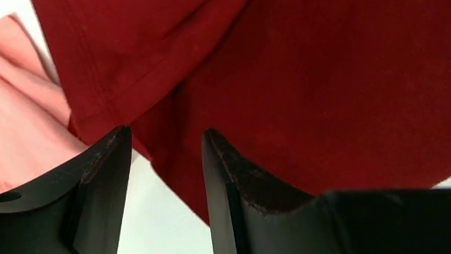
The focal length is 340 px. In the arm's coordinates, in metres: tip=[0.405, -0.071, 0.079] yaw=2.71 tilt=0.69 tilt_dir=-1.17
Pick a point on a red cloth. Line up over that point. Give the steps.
Red cloth: pixel (274, 12)
Where the gripper would land: (213, 87)
Gap right in the picture ≈ 0.029 m
Gap up in the picture ≈ 0.044 m
Picture right, in the arm's axes = (cos(yaw), sin(yaw)) = (cos(2.71), sin(2.71)) = (-0.908, 0.418)
Picture up, in the arm's axes = (-sin(yaw), cos(yaw)) = (-0.418, -0.908)
Move = gap right × picture right + gap up × picture up = 0.029 × (-0.908, 0.418) + 0.044 × (-0.418, -0.908) = (-0.045, -0.028) m
Target = tip + move = (0.405, -0.071) + (-0.045, -0.028) = (0.360, -0.099) m
Distance to move = √((-0.045)² + (-0.028)²) = 0.053 m
Lined up already (within 0.02 m)? 0.053 ≥ 0.02, so no
